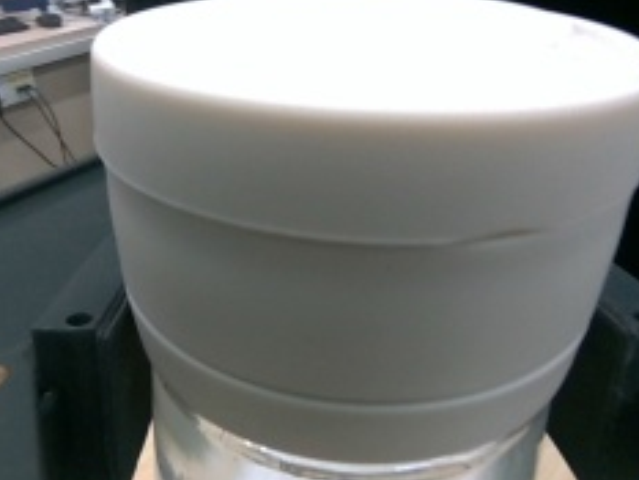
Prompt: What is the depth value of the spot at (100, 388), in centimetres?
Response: 7.2 cm.

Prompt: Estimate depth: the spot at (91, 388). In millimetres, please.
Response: 72 mm.

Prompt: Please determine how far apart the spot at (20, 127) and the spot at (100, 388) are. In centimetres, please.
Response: 171.8 cm.

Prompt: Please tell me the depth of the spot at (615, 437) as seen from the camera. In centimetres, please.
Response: 7.8 cm.

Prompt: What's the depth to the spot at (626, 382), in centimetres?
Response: 7.5 cm.

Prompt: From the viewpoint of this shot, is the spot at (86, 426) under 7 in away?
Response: Yes.

